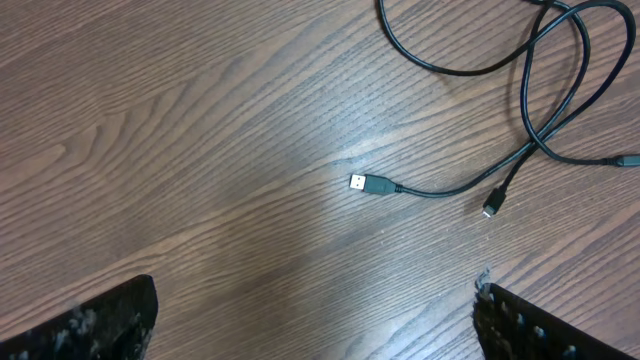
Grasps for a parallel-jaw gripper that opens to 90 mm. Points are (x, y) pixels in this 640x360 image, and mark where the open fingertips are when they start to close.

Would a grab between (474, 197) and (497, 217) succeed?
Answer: Yes

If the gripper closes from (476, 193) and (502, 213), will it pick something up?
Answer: Yes

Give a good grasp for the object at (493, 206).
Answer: [[475, 181], [516, 210]]

